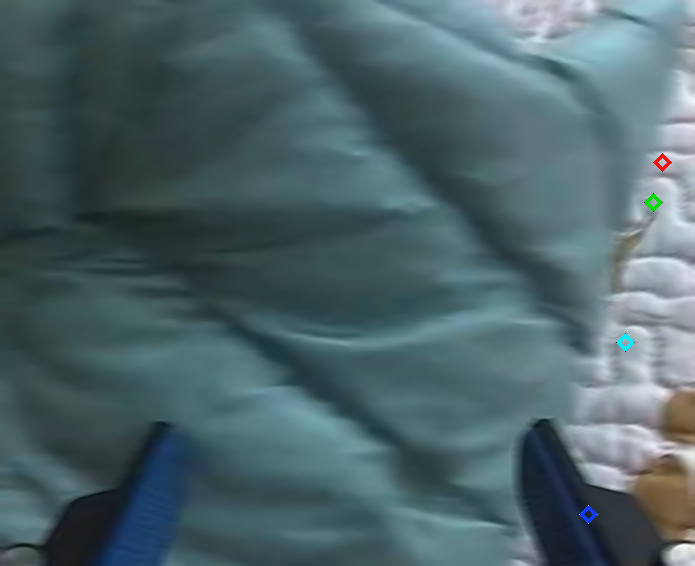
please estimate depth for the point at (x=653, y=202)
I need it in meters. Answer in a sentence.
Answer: It's roughly 0.20 meters from the lens.
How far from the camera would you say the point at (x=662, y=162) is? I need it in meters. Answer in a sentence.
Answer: Its depth is about 0.21 meters.
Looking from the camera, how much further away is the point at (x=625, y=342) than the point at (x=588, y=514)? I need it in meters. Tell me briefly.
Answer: by 0.10 meters
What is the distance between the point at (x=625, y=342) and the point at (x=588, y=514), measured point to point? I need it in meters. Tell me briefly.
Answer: Roughly 0.12 meters.
